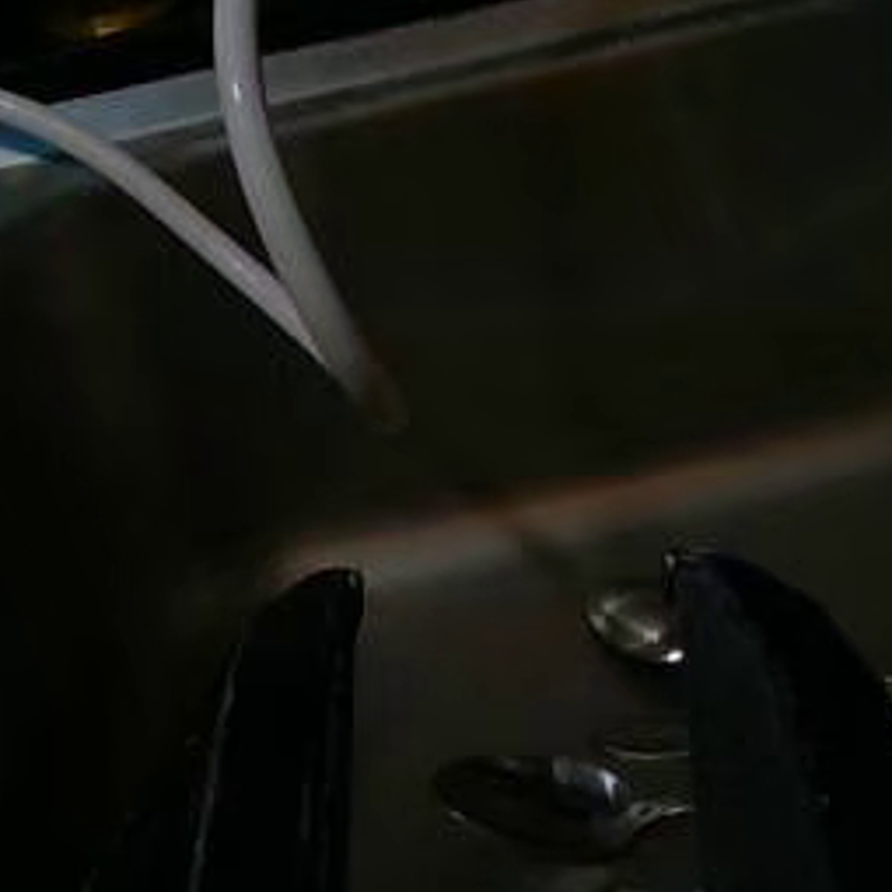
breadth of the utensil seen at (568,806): 0.032 metres
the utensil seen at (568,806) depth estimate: 0.464 metres
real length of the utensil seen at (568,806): 0.070 metres
